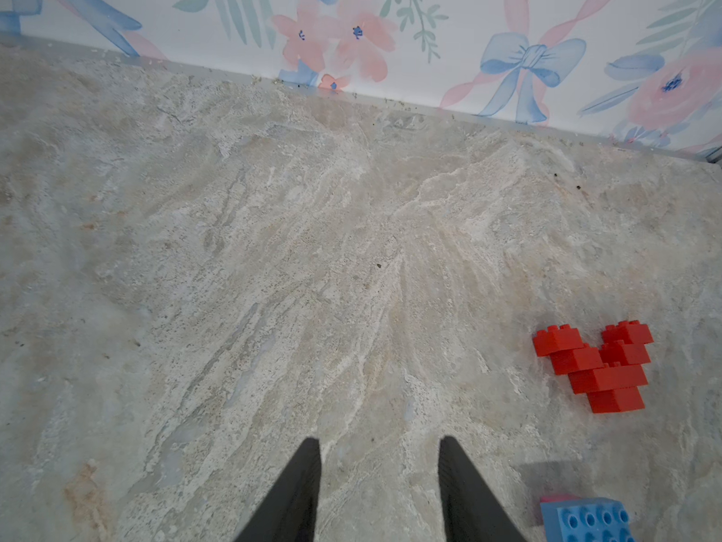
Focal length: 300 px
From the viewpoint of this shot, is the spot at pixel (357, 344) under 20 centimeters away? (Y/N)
N
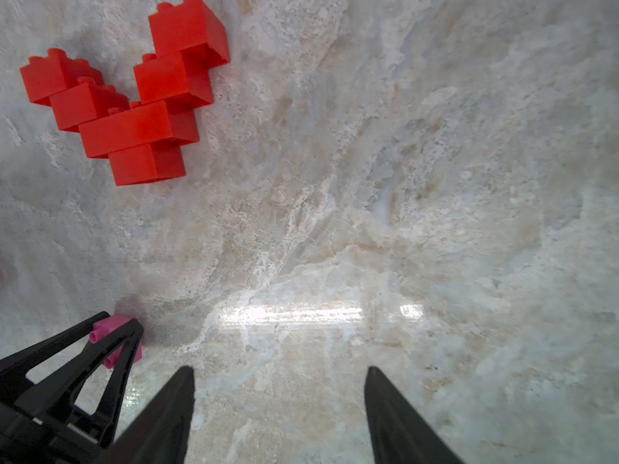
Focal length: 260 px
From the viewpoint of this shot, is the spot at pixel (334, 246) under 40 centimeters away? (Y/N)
Y
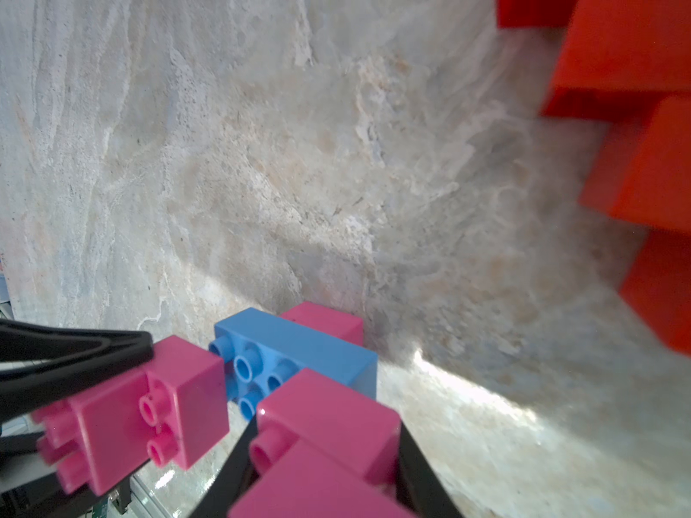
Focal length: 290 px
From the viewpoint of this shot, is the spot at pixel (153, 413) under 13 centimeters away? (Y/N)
Y
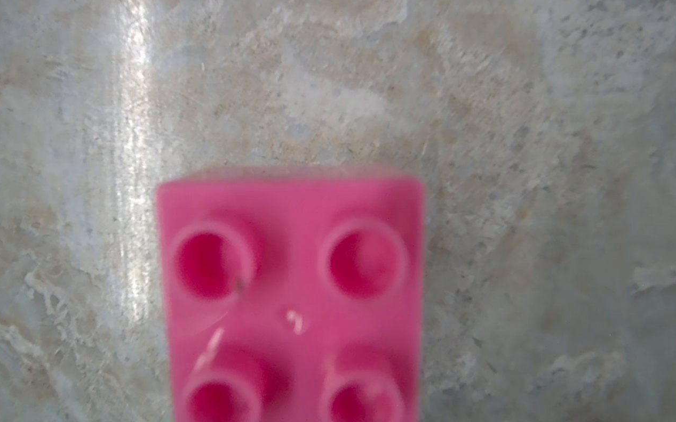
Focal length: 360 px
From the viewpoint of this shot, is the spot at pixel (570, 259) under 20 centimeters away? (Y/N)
Y
